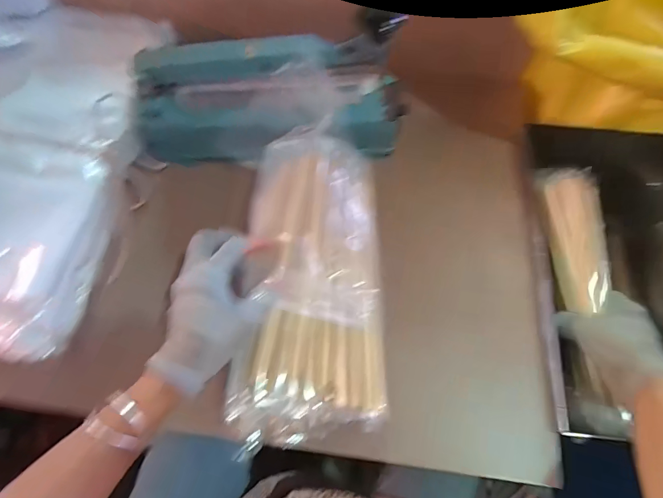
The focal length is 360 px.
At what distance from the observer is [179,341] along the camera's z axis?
30.2 centimetres

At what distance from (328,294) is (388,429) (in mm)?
162

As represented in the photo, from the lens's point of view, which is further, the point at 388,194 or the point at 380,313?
the point at 388,194

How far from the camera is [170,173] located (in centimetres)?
45.0

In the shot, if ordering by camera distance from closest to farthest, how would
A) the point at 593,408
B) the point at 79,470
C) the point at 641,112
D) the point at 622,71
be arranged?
the point at 79,470
the point at 622,71
the point at 593,408
the point at 641,112

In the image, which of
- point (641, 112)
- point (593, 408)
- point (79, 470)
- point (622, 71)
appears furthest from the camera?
point (641, 112)

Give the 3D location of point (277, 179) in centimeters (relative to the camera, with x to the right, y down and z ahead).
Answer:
(-6.0, -7.7, 40.2)

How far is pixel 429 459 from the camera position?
36.7cm

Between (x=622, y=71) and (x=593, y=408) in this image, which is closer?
(x=622, y=71)

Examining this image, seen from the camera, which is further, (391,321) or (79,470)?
(391,321)

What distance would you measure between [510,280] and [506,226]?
6.2cm

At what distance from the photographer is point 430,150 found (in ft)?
1.448

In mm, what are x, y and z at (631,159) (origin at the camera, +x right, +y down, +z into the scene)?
(411, -122, 498)

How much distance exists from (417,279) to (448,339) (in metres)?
0.074

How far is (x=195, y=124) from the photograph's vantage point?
0.429 metres

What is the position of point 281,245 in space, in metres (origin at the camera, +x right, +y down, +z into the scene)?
(-0.050, -0.004, 0.364)

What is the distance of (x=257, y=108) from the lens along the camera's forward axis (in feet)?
1.421

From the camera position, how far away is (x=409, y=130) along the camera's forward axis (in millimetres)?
443

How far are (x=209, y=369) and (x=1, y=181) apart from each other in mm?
460

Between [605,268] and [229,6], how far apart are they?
69.3 centimetres

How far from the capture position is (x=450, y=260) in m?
0.419

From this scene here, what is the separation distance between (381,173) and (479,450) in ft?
1.011

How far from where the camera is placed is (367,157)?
0.419m
